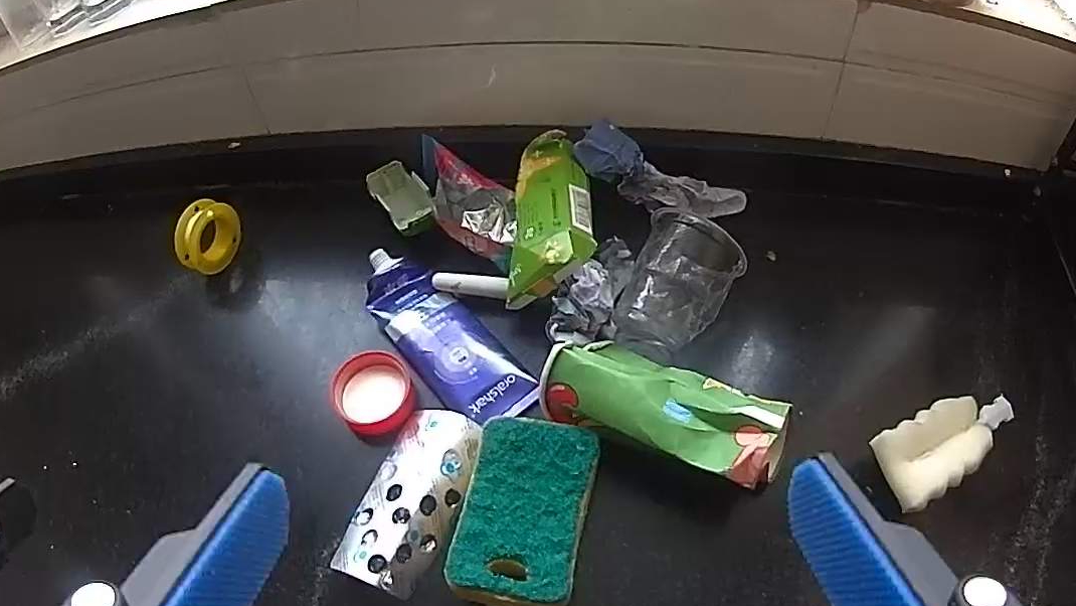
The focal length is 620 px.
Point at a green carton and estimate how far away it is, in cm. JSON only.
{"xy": [550, 192], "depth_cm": 38.7}
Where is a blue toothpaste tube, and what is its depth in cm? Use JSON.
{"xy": [462, 360], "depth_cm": 36.8}
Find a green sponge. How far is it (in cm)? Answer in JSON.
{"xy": [512, 557], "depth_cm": 28.4}
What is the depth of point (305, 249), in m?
0.443
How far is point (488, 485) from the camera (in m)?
0.305
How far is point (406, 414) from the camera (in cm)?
35.7
